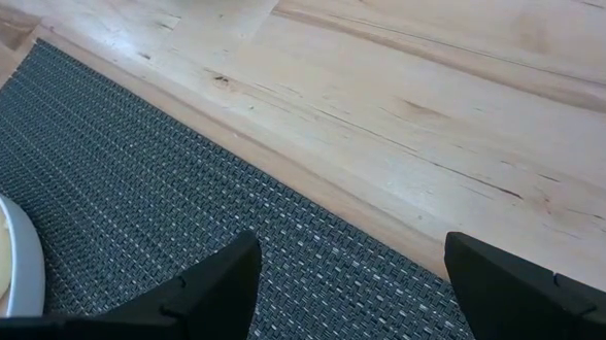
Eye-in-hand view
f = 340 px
The horizontal and vertical correction to target the white plate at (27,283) is 16.8 centimetres left and 5.4 centimetres down.
The along-axis distance from the fingertips to the white plate works out to 5.2 centimetres.
